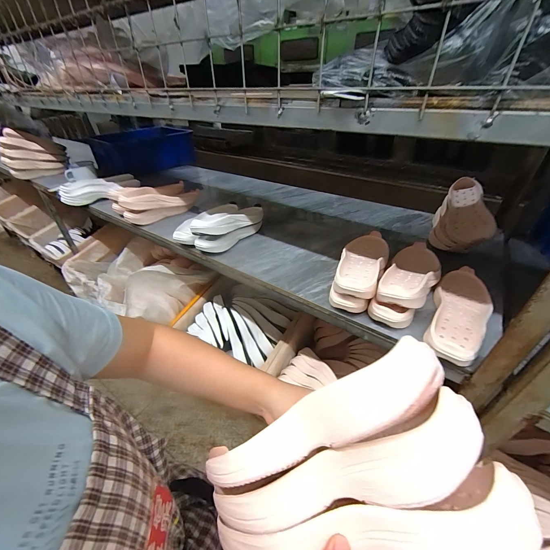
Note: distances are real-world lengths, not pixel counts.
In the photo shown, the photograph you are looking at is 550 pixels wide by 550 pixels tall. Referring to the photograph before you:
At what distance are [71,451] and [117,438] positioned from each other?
0.126ft

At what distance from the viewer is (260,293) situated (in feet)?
4.166

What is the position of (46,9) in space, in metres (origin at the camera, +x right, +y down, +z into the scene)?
(-0.566, -0.659, 0.632)

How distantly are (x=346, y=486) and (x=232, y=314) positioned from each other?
910 mm

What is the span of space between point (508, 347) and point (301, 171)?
1.725 metres

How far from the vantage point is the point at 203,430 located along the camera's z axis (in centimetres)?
127.3

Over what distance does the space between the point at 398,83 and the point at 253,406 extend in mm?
431

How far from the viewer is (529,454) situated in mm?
788

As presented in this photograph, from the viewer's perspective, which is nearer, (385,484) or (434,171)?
(385,484)

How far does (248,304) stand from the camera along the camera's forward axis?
111.5 centimetres

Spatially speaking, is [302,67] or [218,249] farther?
[302,67]

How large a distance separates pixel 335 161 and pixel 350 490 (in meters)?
2.264

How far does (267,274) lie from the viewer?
2.243ft

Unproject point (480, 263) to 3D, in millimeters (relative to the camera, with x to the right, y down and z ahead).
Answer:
(535, -31, 684)

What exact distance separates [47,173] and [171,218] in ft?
3.770

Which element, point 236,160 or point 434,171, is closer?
point 434,171

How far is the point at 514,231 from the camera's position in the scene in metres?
0.810

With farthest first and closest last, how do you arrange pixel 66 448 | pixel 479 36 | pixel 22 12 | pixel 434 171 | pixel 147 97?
pixel 434 171, pixel 22 12, pixel 147 97, pixel 479 36, pixel 66 448

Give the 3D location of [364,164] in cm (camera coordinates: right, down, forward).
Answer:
(69.7, -86.2, 202.3)

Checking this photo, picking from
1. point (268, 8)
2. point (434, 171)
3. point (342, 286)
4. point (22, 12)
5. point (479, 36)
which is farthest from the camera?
point (434, 171)

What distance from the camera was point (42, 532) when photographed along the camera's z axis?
15.7 centimetres

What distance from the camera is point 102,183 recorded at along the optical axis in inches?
51.32

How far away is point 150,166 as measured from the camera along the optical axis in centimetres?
153.0
